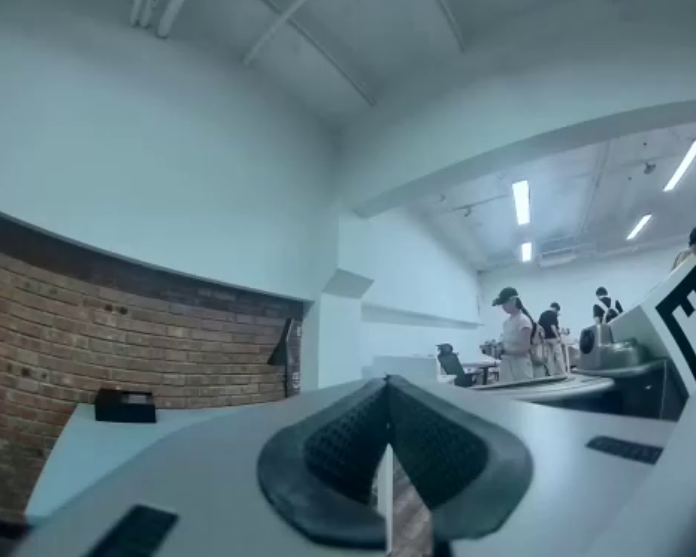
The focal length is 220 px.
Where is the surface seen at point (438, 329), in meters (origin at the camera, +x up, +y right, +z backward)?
(-0.831, 1.424, -3.387)

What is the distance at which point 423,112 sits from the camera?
1.413 m

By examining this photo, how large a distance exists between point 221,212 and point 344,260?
0.811m

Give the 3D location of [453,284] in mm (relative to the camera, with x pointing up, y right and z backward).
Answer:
(-122, 1877, -3770)

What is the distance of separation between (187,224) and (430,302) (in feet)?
9.169

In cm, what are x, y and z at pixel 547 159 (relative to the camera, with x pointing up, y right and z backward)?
(152.6, 249.2, -198.2)

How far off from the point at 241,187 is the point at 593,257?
6.500m

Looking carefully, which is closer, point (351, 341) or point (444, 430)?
point (444, 430)

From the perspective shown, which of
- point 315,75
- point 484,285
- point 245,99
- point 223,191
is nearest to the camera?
point 223,191

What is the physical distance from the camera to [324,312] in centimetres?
155.5

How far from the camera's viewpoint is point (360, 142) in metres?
1.812

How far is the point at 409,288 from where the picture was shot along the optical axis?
2584mm

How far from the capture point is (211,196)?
1146 millimetres

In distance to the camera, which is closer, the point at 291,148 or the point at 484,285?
the point at 291,148

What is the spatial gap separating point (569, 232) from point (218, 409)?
6.162m

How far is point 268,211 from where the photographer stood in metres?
1.418

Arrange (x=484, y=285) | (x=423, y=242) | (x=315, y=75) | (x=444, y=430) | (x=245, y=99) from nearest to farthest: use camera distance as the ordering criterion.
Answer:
(x=444, y=430), (x=245, y=99), (x=315, y=75), (x=423, y=242), (x=484, y=285)

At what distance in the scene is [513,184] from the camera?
7.005ft

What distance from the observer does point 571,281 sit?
3640 mm

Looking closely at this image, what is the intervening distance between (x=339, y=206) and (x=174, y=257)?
1105mm

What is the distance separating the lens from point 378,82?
1.692 m

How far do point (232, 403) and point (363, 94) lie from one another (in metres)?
2.496

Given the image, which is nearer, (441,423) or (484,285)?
(441,423)
